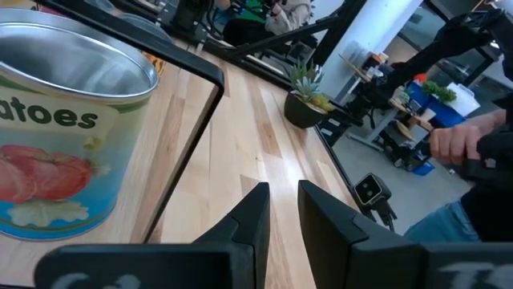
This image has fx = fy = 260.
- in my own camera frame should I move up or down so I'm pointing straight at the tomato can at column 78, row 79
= up
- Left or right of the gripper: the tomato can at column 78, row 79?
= left
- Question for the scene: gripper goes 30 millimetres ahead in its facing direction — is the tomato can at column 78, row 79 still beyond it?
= No
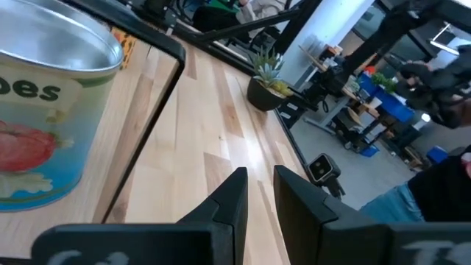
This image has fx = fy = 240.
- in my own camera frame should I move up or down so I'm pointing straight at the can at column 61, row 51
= up
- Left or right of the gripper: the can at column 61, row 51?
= left
